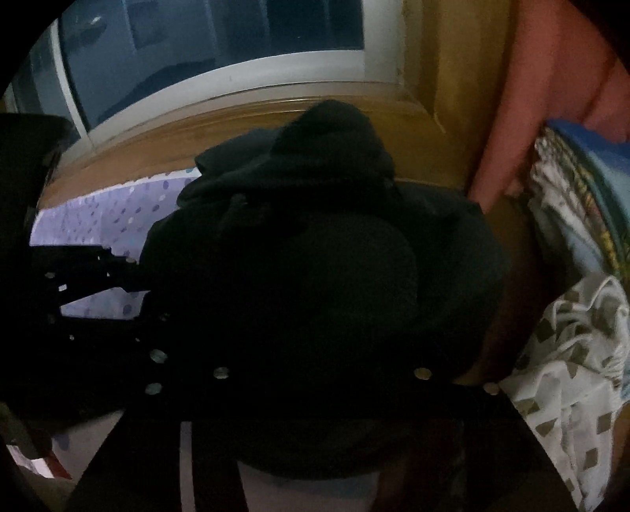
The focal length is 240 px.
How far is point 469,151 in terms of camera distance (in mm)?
186

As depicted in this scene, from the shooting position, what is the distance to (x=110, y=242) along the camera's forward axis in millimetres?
226

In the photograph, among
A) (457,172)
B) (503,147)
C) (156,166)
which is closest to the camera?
(503,147)

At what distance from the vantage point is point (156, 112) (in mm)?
303

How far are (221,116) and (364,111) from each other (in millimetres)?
158

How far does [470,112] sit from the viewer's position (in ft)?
0.512

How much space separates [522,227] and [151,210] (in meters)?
0.430

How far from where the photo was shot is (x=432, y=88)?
6.36 inches

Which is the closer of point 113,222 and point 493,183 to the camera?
point 493,183

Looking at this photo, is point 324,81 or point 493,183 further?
point 324,81

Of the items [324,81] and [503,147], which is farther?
[324,81]

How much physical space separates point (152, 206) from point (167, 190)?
2.9 cm

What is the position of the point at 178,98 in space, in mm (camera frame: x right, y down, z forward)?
(-230, -273, 283)

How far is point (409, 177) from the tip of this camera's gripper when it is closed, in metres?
0.186

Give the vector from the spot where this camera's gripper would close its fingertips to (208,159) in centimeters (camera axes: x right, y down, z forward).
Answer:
(-9.0, -12.1, 4.2)

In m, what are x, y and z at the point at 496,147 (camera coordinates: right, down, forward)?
(0.163, -0.104, 0.155)

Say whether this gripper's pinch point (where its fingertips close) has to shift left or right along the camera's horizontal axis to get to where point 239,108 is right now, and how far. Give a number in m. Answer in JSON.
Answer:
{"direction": "left", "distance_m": 0.086}

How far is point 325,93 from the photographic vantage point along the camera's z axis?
0.707ft

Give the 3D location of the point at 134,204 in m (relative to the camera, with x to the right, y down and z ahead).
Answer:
(-0.257, -0.081, 0.263)

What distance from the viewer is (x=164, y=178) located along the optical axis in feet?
0.931

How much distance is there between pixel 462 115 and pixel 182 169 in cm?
34.7

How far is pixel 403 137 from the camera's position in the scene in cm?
20.3

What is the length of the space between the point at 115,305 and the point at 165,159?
217 mm

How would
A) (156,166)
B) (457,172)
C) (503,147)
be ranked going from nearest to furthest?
1. (503,147)
2. (457,172)
3. (156,166)

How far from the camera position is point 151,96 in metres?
0.276
